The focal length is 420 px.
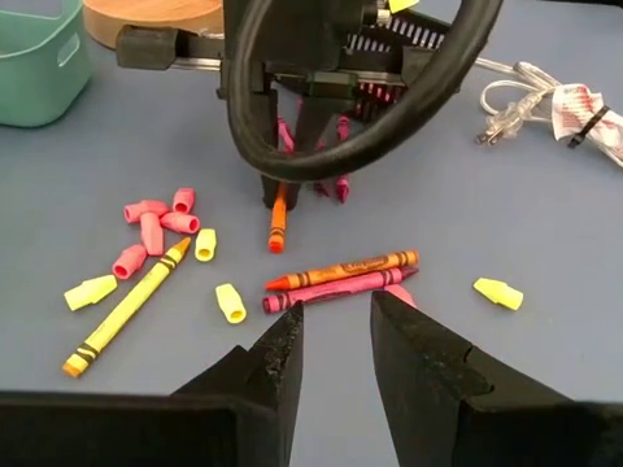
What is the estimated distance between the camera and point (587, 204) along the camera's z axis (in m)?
0.309

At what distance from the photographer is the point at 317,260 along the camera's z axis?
247mm

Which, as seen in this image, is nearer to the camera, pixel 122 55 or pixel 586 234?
pixel 122 55

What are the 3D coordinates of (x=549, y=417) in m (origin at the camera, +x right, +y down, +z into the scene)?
(0.022, 0.017, 0.040)

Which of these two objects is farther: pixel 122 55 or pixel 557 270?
pixel 557 270

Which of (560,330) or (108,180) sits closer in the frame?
(560,330)

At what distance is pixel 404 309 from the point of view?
9.1 centimetres

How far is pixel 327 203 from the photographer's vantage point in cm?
27.7

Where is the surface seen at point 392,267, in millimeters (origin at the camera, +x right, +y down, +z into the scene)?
(46, 20, 243)

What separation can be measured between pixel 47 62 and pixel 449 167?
28.5cm

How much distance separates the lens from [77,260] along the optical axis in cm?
22.5

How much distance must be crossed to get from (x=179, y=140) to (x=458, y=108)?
0.235 metres

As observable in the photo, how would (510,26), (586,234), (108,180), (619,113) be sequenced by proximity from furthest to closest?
1. (510,26)
2. (619,113)
3. (586,234)
4. (108,180)

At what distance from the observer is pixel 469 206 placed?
0.291m

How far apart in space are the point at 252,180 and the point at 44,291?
0.139 meters

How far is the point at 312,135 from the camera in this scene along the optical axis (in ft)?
0.790

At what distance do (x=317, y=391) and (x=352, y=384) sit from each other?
0.017 m

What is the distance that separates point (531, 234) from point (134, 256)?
0.247m

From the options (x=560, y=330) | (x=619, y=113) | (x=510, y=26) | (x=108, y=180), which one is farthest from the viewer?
(x=510, y=26)

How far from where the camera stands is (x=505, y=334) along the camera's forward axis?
0.759 feet

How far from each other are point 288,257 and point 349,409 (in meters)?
0.090

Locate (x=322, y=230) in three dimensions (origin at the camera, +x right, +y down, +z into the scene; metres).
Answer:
(0.006, -0.002, 0.262)

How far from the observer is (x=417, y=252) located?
0.850 feet
